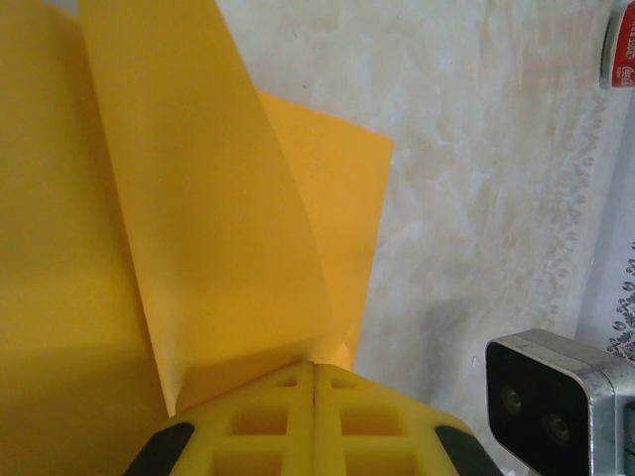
**Please compute the straight-line distance between the spot at pixel column 590, row 71 and the spot at pixel column 543, row 250. Use cm. Format: JSON**
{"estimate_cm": 14.7}

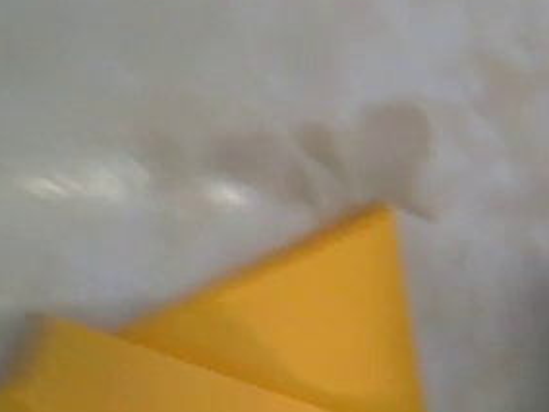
**Please compute the straight-line distance between the spot at pixel column 464, row 86 and the spot at pixel column 66, row 159. Use cm. Format: JSON**
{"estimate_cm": 10.0}

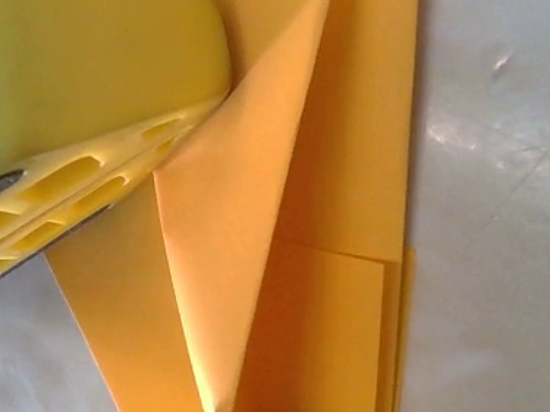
**Please compute the straight-line distance between the spot at pixel column 24, row 197 and the spot at pixel column 132, row 337. Use cm. Format: JSON**
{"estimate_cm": 5.3}

